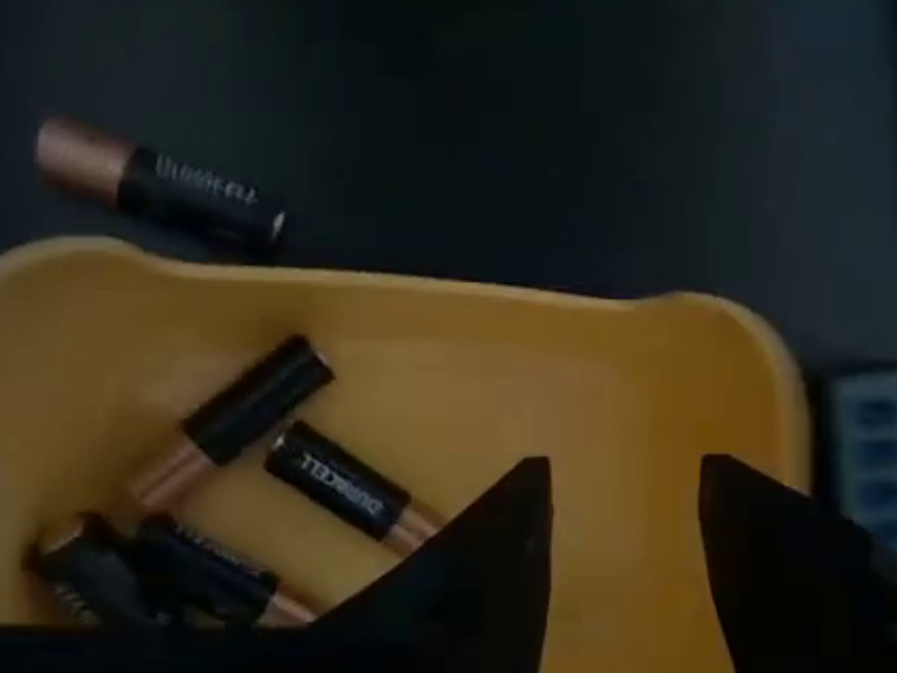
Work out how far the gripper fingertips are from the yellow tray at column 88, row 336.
10.4 centimetres.
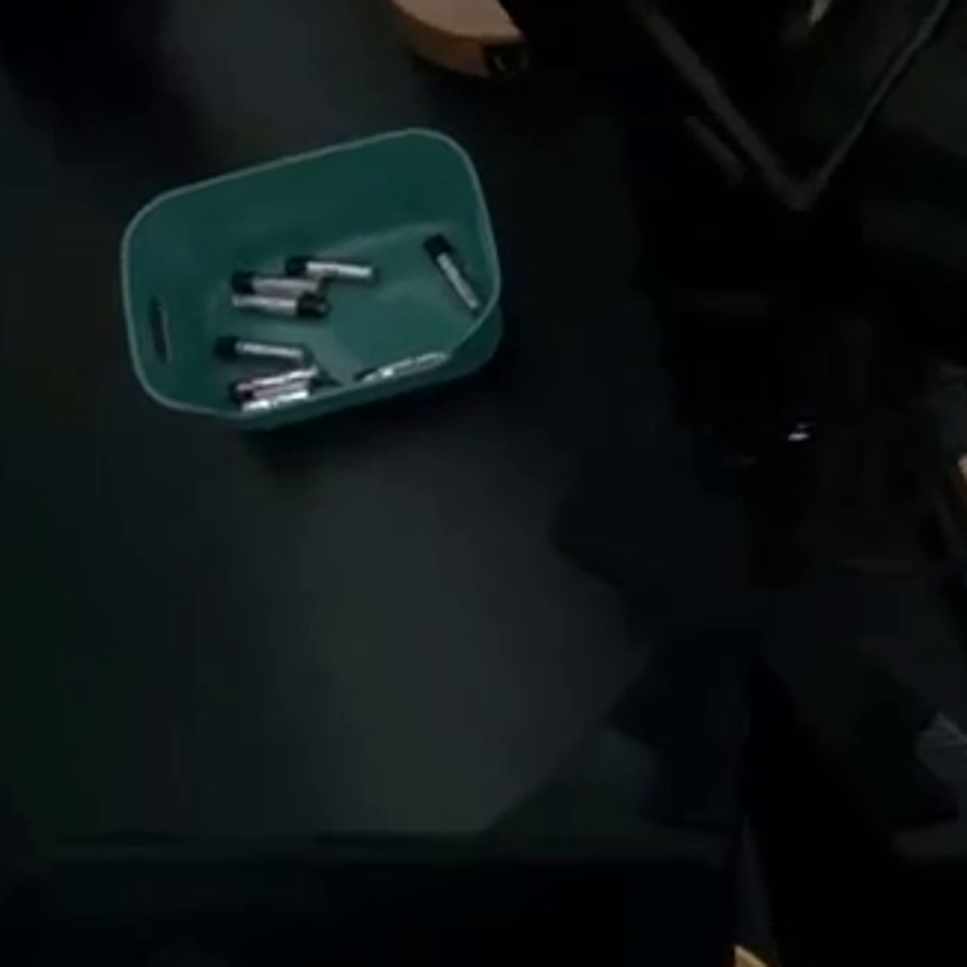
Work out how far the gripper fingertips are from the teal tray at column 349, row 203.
39.5 centimetres.
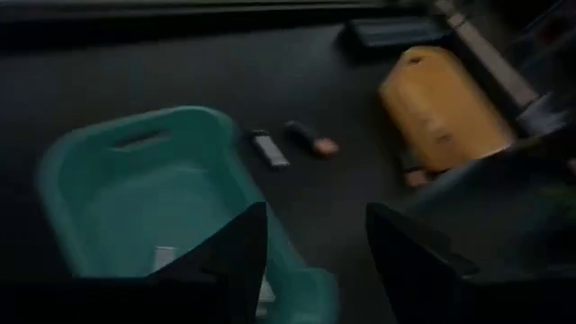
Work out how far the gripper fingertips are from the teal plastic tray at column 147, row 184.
15.0 centimetres.
